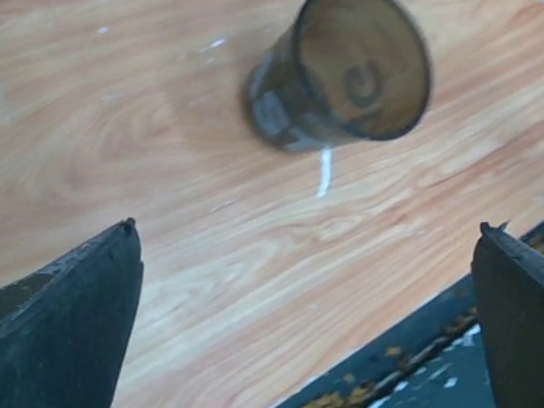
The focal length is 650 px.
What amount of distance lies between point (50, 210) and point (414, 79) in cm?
20.9

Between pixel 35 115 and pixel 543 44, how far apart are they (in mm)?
431

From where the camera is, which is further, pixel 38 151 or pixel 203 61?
pixel 203 61

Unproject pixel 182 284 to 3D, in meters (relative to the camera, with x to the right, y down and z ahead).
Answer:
(-0.049, 0.044, 0.369)

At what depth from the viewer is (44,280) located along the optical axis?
0.110 metres

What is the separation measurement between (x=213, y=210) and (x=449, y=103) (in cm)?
21.5

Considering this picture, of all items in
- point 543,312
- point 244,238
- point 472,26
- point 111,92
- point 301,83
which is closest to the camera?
point 543,312

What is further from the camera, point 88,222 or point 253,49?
point 253,49

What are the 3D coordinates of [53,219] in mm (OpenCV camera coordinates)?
(-111, 7, 343)

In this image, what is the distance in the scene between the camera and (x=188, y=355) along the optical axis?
365mm

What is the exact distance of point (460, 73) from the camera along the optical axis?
0.500m

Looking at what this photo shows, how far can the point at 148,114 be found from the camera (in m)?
0.375

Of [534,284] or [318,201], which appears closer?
[534,284]

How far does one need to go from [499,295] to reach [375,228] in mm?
313

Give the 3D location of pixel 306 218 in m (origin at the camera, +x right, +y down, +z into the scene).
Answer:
(0.022, 0.008, 0.414)

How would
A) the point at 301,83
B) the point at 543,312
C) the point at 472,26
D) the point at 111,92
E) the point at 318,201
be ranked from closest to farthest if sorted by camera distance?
the point at 543,312
the point at 301,83
the point at 111,92
the point at 318,201
the point at 472,26

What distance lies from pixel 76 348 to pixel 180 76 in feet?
0.974

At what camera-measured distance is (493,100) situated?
513 mm

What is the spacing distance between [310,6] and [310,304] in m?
0.179

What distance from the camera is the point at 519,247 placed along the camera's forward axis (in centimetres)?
12.4

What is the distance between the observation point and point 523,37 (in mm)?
545

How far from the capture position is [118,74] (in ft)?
1.215

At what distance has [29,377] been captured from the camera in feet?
0.303
